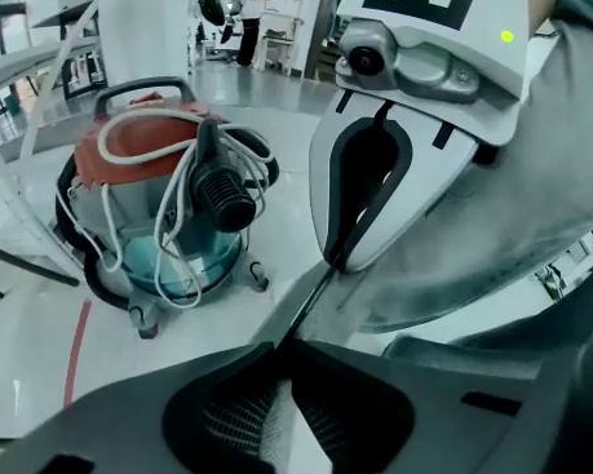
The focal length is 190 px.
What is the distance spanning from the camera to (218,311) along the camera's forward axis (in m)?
0.441

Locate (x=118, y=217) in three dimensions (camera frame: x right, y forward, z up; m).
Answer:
(-0.224, 0.190, 0.029)

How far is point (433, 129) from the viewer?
0.080m

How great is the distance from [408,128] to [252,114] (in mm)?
766

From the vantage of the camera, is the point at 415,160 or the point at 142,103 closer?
the point at 415,160

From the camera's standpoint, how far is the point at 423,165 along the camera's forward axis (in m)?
0.086

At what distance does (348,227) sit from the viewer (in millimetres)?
124

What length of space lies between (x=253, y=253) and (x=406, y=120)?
1.616 ft

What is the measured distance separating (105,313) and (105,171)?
0.428m

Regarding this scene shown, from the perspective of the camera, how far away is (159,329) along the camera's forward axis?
37.0 centimetres

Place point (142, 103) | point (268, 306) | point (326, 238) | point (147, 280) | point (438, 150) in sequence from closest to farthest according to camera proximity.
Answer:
point (438, 150) < point (326, 238) < point (142, 103) < point (147, 280) < point (268, 306)

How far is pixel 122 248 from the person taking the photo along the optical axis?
0.693 feet

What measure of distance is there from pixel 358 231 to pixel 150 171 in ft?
0.738

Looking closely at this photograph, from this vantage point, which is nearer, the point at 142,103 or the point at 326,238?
the point at 326,238

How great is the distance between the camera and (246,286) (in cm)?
49.5

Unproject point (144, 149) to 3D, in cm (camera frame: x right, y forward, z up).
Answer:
(-16.5, 17.0, 10.1)

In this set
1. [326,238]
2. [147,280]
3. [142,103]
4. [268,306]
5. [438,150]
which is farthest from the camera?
[268,306]

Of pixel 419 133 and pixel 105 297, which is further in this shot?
pixel 105 297

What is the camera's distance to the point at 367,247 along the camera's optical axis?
104 millimetres

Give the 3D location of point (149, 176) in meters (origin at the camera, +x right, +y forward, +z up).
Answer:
(-0.166, 0.183, 0.073)

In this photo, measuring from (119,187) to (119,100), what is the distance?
572mm

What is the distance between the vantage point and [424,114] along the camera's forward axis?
0.273 feet

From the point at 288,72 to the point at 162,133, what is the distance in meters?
2.556
